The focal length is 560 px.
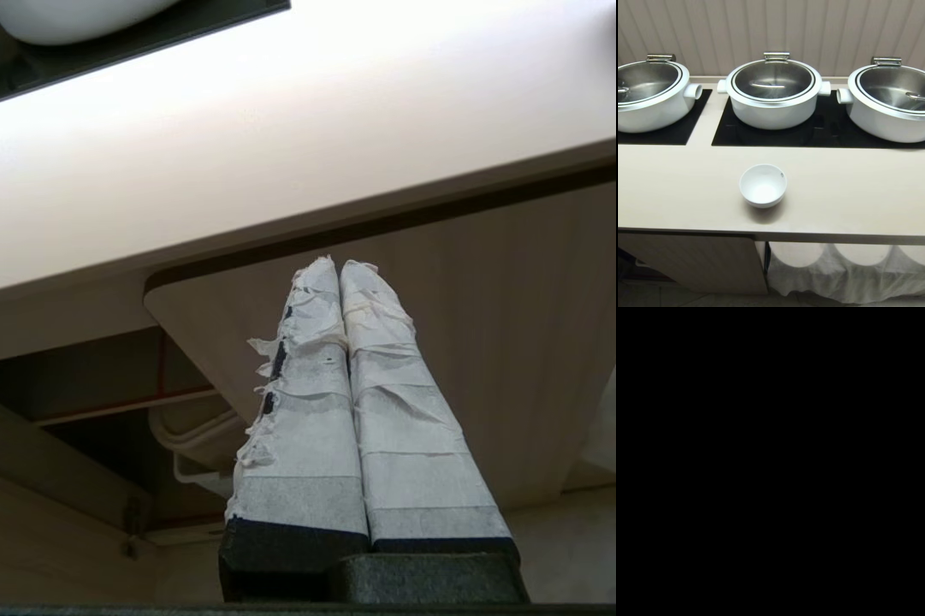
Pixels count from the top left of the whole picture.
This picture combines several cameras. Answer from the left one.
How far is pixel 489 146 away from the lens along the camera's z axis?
374 millimetres

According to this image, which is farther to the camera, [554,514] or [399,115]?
[554,514]

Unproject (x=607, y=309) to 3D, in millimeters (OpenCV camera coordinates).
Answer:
(274, 2, 515)

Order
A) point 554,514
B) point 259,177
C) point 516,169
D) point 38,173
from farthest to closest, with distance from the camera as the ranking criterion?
1. point 554,514
2. point 38,173
3. point 259,177
4. point 516,169

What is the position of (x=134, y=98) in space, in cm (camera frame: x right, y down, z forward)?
(-16.5, -20.0, 52.6)

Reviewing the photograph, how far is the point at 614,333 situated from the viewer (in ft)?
1.82

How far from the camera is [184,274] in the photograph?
1.375ft

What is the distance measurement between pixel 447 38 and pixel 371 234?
0.618 feet

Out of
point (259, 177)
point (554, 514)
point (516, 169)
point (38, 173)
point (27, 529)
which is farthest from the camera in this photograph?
point (554, 514)

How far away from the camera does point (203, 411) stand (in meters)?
0.91

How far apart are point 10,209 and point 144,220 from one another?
14.5 cm

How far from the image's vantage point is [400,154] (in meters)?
0.39

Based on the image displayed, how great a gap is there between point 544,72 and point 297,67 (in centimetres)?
20.1

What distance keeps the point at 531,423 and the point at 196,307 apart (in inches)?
19.60

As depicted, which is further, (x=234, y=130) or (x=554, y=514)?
(x=554, y=514)

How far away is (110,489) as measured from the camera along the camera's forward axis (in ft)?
3.42

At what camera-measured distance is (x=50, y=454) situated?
901 millimetres

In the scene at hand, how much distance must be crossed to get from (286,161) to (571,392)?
45.9 cm

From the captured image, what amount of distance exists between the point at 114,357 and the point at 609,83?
30.23 inches

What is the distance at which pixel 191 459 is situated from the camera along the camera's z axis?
1.03 m

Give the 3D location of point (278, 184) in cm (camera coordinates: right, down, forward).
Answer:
(-2.1, -9.0, 40.5)

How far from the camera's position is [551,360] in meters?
0.59

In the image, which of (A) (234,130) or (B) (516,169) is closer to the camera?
(B) (516,169)
